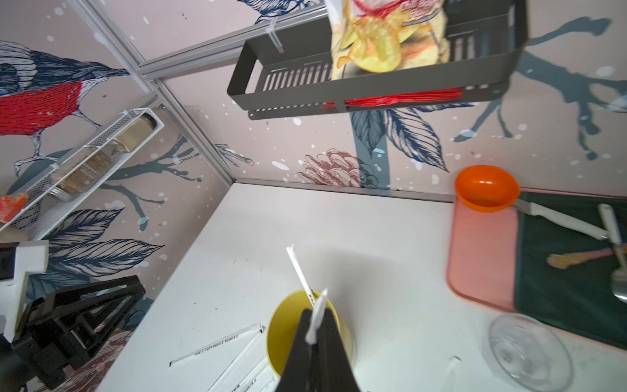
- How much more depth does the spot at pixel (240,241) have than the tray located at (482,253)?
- 22.6 centimetres
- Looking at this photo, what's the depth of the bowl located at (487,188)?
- 49.6 centimetres
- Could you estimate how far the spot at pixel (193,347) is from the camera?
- 52.4 centimetres
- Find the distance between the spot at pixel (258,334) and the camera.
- 49.5 centimetres
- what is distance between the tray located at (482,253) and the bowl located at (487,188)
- 14.2 centimetres
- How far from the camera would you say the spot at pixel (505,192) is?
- 46.9 centimetres
